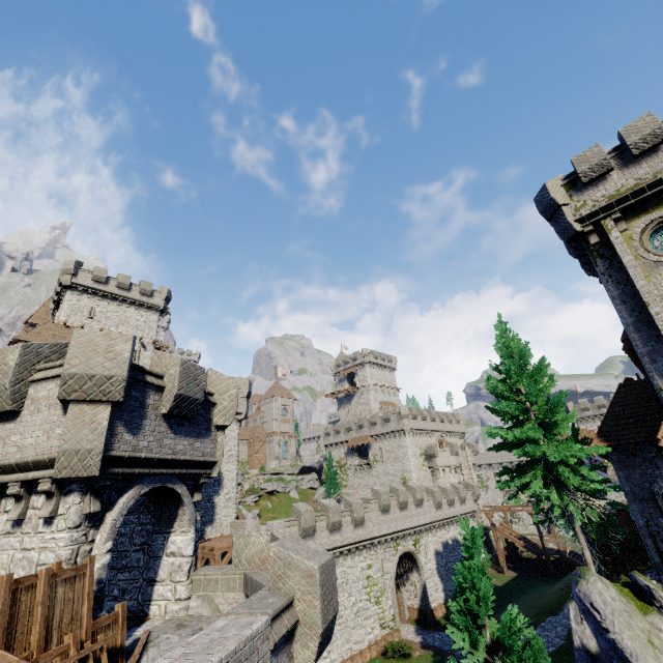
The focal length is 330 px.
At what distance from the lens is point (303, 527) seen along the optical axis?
25.7 m

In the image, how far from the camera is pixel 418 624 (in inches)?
1288

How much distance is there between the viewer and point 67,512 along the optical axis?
7.80m

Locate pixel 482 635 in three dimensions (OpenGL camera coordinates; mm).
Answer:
(3691, -7445, -8117)

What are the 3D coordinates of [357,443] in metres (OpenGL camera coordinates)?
(4.74, -20.15, -59.44)

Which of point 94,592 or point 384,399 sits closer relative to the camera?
point 94,592

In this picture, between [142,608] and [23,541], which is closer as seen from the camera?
[23,541]

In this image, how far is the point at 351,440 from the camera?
60.9m

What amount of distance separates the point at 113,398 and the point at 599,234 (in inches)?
913

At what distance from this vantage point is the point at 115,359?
28.6ft

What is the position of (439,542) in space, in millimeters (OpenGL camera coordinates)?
(12379, -24106, -37906)

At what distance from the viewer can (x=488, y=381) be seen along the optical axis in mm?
18406

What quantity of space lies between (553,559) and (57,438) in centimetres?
6175

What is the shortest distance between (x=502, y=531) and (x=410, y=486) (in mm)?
22773

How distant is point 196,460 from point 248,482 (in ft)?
198

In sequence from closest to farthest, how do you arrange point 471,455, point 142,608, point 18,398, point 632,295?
1. point 18,398
2. point 142,608
3. point 632,295
4. point 471,455

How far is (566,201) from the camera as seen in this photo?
18.6 meters

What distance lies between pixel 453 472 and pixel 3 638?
185 feet

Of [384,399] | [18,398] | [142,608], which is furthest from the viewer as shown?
[384,399]

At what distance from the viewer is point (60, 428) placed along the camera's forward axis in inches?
320

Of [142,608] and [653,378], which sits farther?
[653,378]

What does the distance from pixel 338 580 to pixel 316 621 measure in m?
24.5

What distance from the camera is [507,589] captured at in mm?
39719
